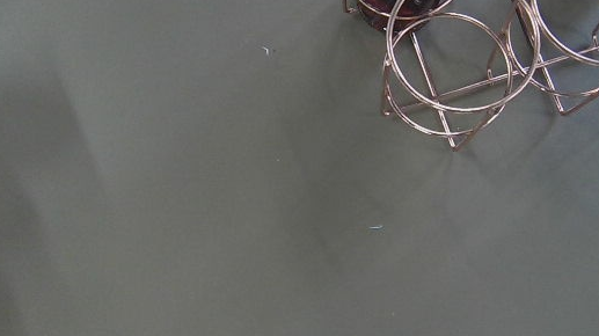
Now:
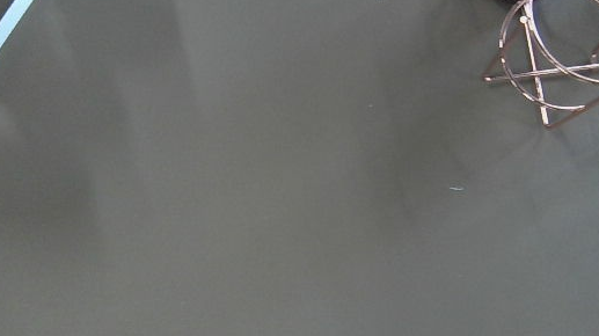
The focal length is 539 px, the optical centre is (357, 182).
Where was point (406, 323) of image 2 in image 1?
out of view
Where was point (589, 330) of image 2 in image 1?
out of view
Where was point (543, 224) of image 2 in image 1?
[469, 245]
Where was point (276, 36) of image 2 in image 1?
[174, 109]
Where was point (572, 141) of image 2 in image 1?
[483, 158]
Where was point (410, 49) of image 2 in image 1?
[308, 97]
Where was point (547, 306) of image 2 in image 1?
[487, 326]
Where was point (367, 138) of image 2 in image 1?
[281, 192]
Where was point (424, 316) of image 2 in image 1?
out of view
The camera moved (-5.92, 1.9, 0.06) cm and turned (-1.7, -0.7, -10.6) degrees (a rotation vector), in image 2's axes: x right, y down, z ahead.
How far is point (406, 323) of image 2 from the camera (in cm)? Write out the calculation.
Same point in image 1: out of view, so can't triangulate
Depth by eye ~ 39.2 cm
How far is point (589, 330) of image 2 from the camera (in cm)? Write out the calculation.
Same point in image 1: out of view, so can't triangulate
Depth by eye ~ 39.4 cm
